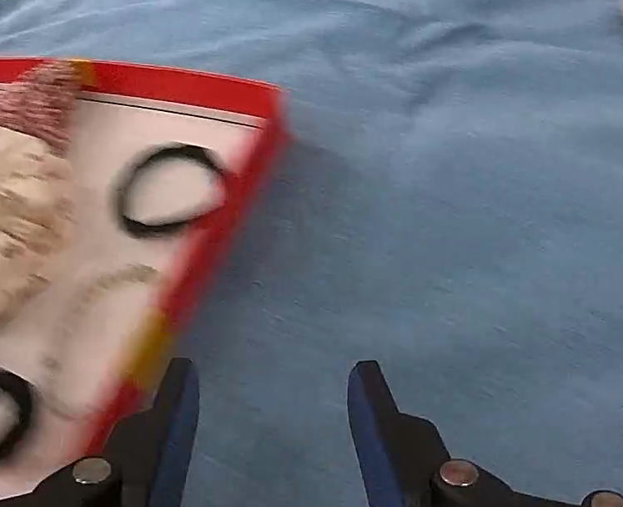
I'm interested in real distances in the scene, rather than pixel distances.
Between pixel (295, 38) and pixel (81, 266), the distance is 180 millimeters.
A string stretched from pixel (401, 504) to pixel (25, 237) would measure 178 millimeters.
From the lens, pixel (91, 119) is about 260 millimeters away.
